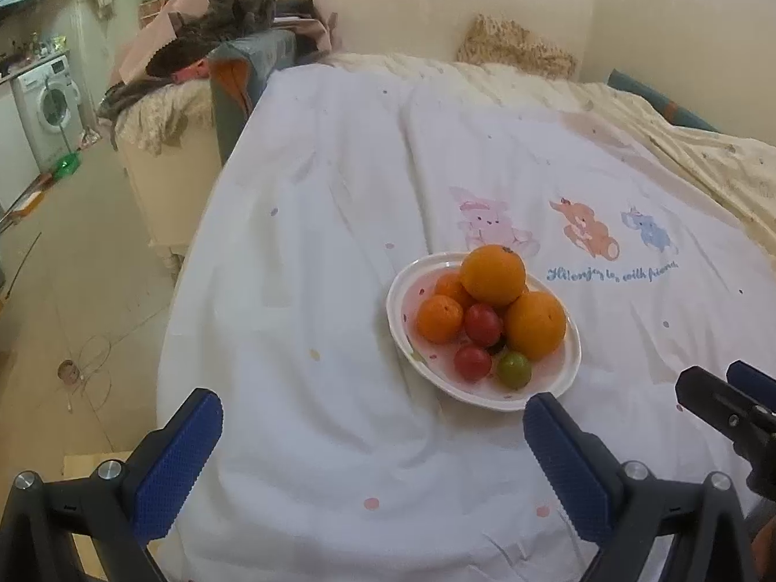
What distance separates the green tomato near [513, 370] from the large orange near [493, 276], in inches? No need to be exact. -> Looks like 3 inches.
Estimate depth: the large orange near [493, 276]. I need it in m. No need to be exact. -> That's 0.31 metres.
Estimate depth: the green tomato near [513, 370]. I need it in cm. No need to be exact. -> About 29 centimetres from the camera.
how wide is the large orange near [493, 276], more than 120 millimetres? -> No
